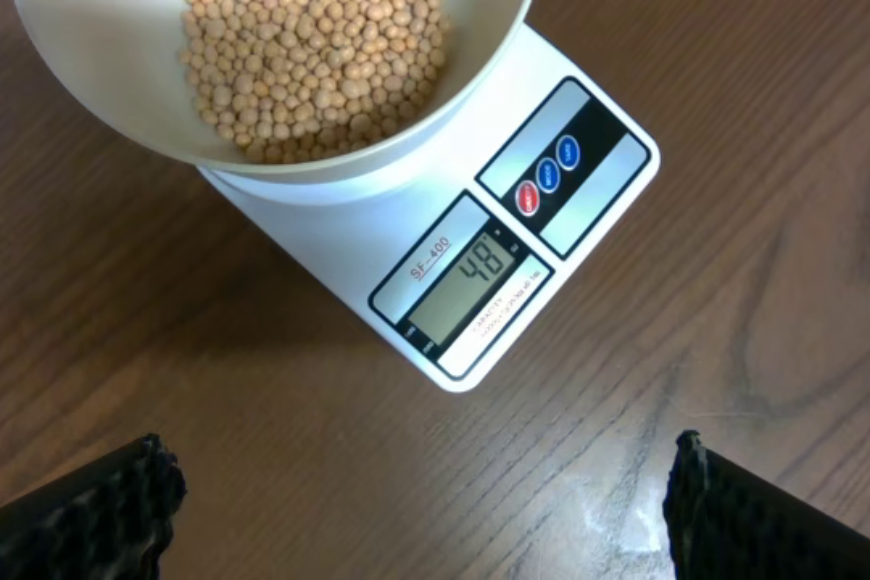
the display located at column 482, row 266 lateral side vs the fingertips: Right
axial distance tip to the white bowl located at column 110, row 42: 5.6 inches
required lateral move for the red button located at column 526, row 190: Right
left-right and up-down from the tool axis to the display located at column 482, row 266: Right: 1.0 inches; down: 0.9 inches
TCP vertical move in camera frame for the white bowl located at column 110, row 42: Up
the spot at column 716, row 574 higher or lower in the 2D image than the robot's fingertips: Lower
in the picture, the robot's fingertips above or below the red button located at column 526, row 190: Below
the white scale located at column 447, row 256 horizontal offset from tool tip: Right: 0.3 inches
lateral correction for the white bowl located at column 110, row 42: Left
